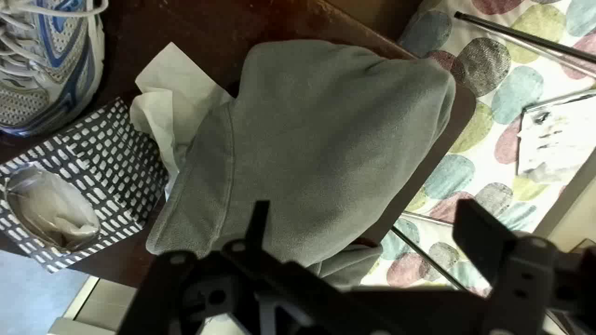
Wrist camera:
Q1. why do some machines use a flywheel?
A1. A flywheel stores rotational energy and smooths out changes in speed.

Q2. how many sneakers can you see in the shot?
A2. There is one sneaker in view.

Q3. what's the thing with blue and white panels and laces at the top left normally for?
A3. Wearing on a foot

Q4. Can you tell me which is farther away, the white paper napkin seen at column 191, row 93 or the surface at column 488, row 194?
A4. The surface at column 488, row 194, it's more distant.

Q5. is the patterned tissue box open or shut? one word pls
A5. Open

